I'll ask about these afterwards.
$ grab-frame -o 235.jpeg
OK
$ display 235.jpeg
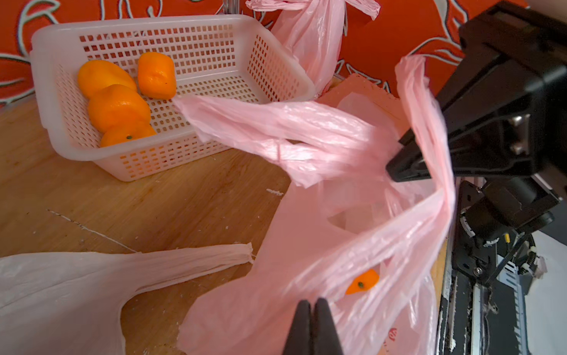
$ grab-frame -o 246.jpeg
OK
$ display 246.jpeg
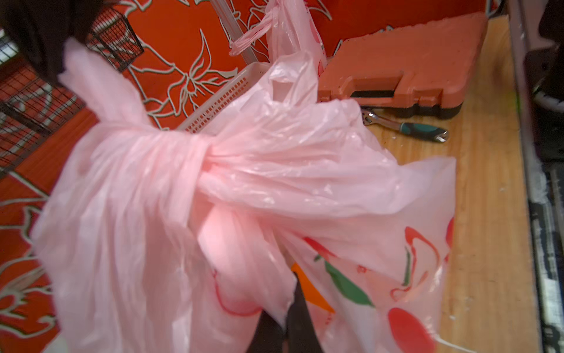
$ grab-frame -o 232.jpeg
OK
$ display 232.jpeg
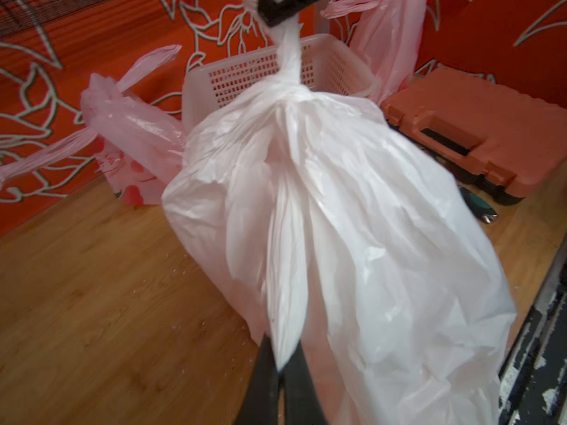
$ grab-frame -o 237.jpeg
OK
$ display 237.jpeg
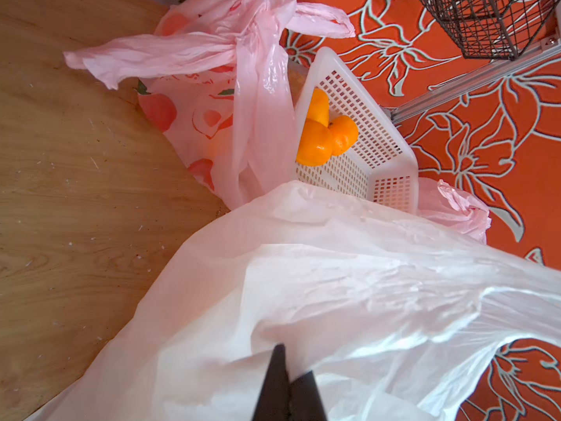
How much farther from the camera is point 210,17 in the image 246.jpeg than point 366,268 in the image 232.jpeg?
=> 59.0 centimeters
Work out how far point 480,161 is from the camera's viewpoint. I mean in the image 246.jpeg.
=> 26.0 centimeters
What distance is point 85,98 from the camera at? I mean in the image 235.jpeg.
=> 43.2 centimeters
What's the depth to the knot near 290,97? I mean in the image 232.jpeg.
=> 11.6 centimeters
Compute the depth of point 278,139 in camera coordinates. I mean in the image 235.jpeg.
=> 14.7 centimeters
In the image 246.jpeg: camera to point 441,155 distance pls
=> 28.4 centimeters
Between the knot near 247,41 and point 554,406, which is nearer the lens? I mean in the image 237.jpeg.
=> the knot near 247,41
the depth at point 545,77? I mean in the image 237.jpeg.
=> 58.7 centimeters
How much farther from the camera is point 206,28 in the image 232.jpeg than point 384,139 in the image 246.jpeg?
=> 21.3 centimeters
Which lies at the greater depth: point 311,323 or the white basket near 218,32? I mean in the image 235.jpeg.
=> the white basket near 218,32
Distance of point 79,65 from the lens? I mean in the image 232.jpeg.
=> 42.3 centimeters
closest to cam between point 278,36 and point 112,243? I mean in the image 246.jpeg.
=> point 112,243
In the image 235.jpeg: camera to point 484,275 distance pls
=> 38.9 centimeters
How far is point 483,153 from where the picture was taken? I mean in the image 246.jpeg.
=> 26.4 centimeters
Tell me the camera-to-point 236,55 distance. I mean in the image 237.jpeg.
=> 22.6 centimeters
